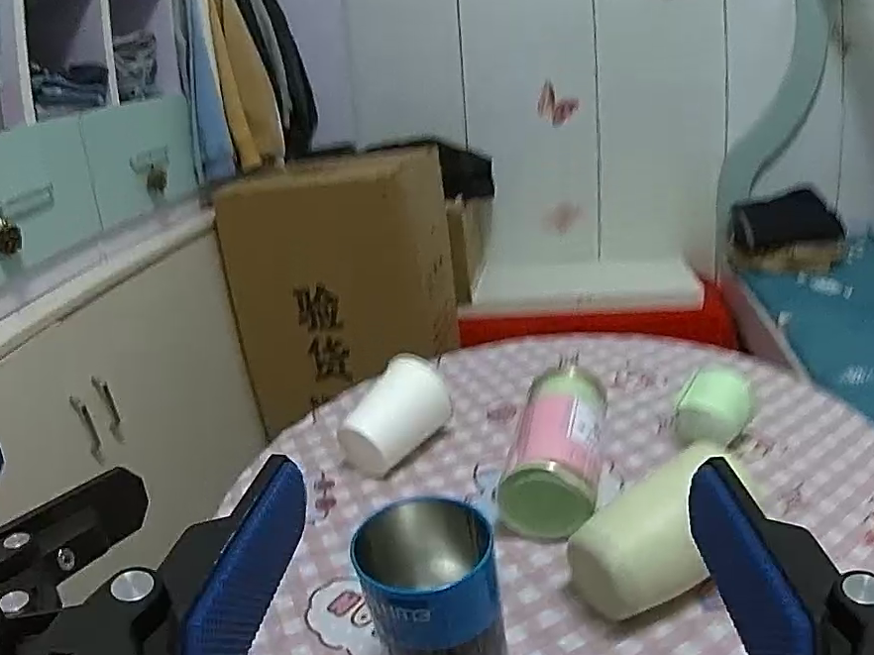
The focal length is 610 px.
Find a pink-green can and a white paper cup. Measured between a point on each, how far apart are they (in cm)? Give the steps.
Pink-green can: pixel (545, 494), depth ~ 38.3 cm
White paper cup: pixel (402, 410), depth ~ 48.8 cm
Difference in the image plane ~ 11.3 cm
Depth difference = 48.8 - 38.3 = 10.5 cm
Distance = sqrt(difference in the image plane**2 + depth difference**2) = sqrt(11.3**2 + 10.5**2) = 15.4 cm
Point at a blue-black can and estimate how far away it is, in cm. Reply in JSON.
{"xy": [424, 553], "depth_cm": 26.6}
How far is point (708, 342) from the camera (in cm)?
154.5
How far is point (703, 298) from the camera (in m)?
1.561
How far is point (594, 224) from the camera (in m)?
1.858
